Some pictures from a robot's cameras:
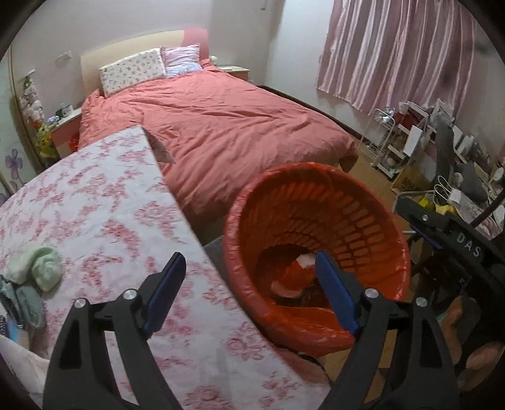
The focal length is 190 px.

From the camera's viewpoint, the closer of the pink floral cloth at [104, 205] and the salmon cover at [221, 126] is the pink floral cloth.
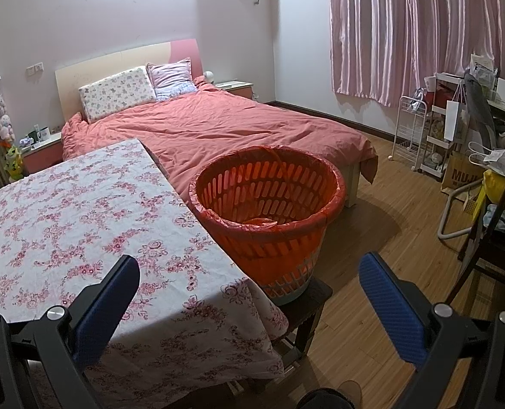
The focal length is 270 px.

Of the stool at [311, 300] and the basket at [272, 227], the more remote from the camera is the stool.
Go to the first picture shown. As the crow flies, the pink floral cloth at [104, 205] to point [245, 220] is 19.9 cm.
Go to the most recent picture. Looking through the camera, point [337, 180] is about 44.1 cm away.
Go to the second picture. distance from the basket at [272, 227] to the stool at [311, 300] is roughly 29.1 cm
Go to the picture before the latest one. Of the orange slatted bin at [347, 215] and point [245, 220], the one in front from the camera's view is point [245, 220].
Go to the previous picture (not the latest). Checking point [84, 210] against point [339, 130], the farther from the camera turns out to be point [339, 130].
